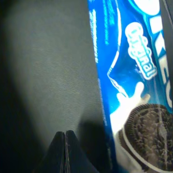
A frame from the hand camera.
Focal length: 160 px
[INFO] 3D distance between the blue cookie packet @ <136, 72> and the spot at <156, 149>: 4.5 cm
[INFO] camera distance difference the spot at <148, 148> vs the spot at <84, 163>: 3.1 cm
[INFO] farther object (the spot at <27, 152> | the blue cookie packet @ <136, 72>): the spot at <27, 152>
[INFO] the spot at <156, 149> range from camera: 9.5 cm
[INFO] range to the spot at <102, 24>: 9.4 cm
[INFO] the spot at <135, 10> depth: 9.1 cm
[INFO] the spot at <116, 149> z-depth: 9.6 cm
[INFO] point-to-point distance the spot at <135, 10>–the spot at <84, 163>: 8.3 cm
